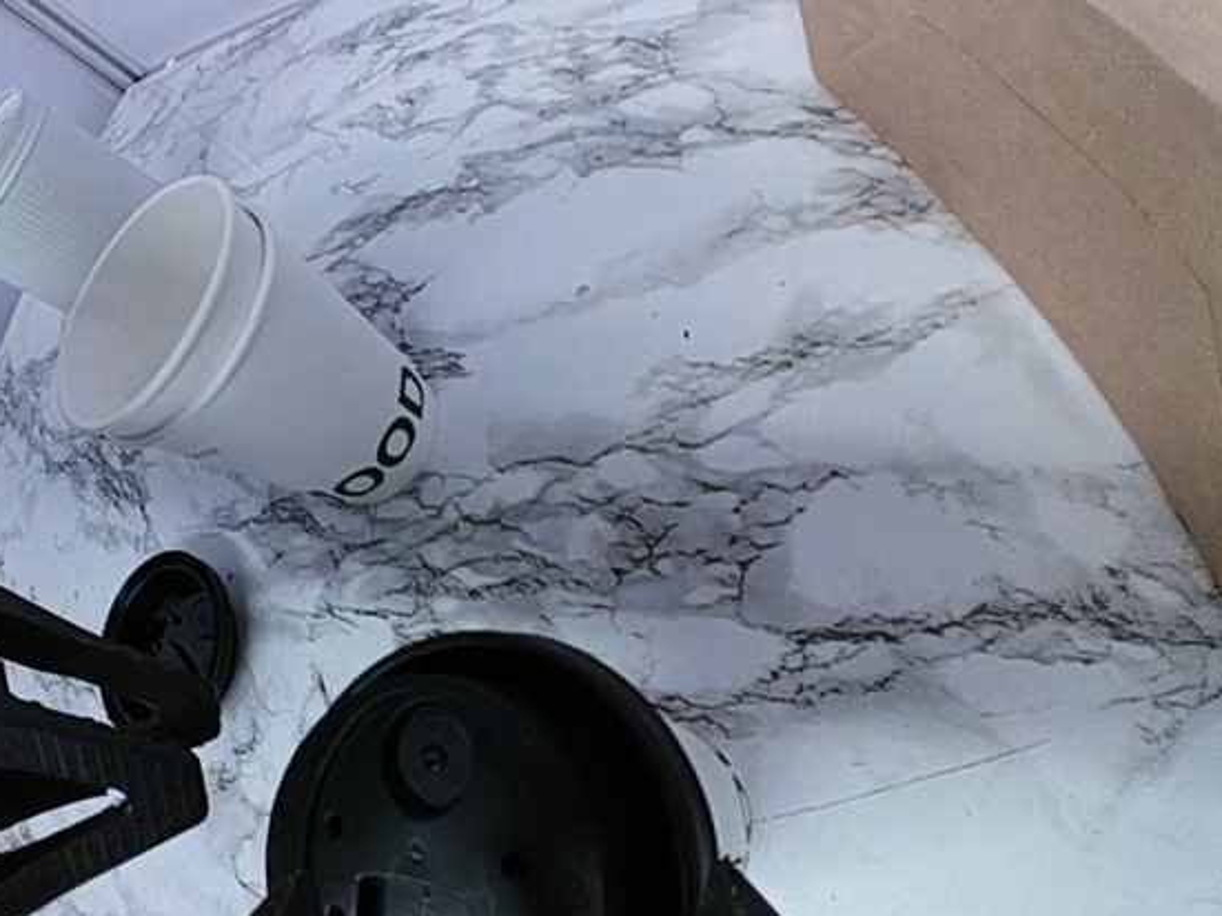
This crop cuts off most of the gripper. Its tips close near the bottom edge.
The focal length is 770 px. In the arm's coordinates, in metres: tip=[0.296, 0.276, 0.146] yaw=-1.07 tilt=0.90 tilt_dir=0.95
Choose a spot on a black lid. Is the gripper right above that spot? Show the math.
Black lid: at (491, 810)
Going straight down, the gripper lands at: (548, 901)
Error right in the image ≈ -0.009 m
Error up in the image ≈ 0.014 m
Image right, in the arm's axes = (cos(yaw), sin(yaw)) = (cos(-1.07), sin(-1.07)) = (0.480, -0.877)
Image up, in the arm's axes = (-sin(yaw), cos(yaw)) = (0.877, 0.480)
Move = error right * image right + error up * image up = -0.009 * (0.480, -0.877) + 0.014 * (0.877, 0.480) = (0.008, 0.015) m
New position = tip + move = (0.296, 0.276) + (0.008, 0.015) = (0.304, 0.291) m
Distance to move = sqrt(0.008^2 + 0.015^2) = 0.017 m
Lined up (within 0.02 m)? 0.017 < 0.02, so yes
